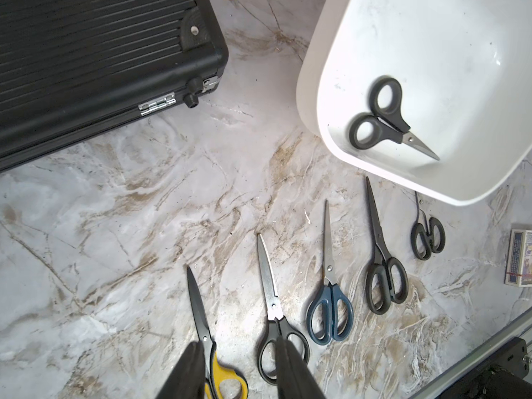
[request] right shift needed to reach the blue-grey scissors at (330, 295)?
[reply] yes
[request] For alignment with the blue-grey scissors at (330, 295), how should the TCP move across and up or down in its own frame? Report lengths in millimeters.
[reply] 108 millimeters to the right, then 128 millimeters down
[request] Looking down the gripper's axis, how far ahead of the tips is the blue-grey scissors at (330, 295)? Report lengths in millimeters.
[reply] 158 millimeters
